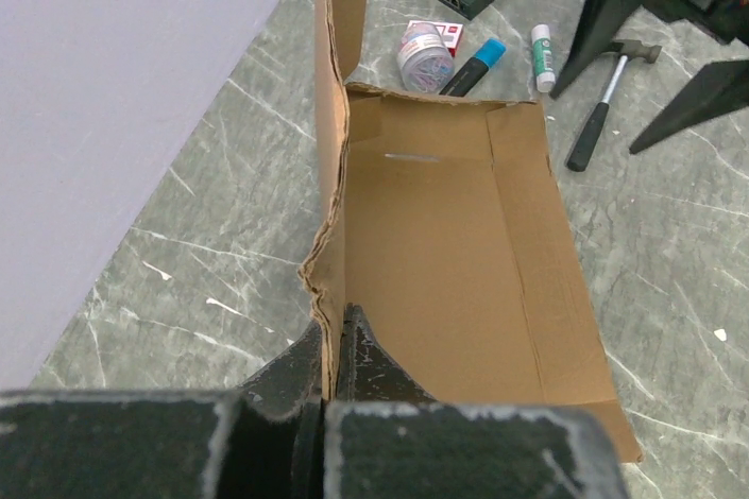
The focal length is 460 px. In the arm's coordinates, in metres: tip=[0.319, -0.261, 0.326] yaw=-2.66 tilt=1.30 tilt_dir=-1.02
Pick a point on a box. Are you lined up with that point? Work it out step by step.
Box: at (445, 248)
Where the gripper would land if it went straight down: (440, 404)
Error right in the image ≈ 0.017 m
Error up in the image ≈ 0.132 m
Image right, in the arm's axes = (cos(yaw), sin(yaw)) = (cos(-2.66), sin(-2.66)) = (-0.886, -0.463)
Image up, in the arm's axes = (-sin(yaw), cos(yaw)) = (0.463, -0.886)
Move = error right × image right + error up × image up = 0.017 × (-0.886, -0.463) + 0.132 × (0.463, -0.886) = (0.046, -0.125) m
Target = tip + move = (0.319, -0.261) + (0.046, -0.125) = (0.365, -0.386) m
Distance to move = √(0.046² + (-0.125)²) = 0.133 m
Lined up (within 0.02 m)? 0.133 ≥ 0.02, so no
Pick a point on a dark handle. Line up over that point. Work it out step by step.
Dark handle: at (582, 151)
Where the gripper would land if it went straight down: (440, 404)
Error right in the image ≈ 0.160 m
Error up in the image ≈ 0.244 m
Image right, in the arm's axes = (cos(yaw), sin(yaw)) = (cos(-2.66), sin(-2.66)) = (-0.886, -0.463)
Image up, in the arm's axes = (-sin(yaw), cos(yaw)) = (0.463, -0.886)
Move = error right × image right + error up × image up = 0.160 × (-0.886, -0.463) + 0.244 × (0.463, -0.886) = (-0.029, -0.290) m
Target = tip + move = (0.319, -0.261) + (-0.029, -0.290) = (0.290, -0.551) m
Distance to move = √((-0.029)² + (-0.290)²) = 0.291 m
Lined up already (within 0.02 m)? 0.291 ≥ 0.02, so no
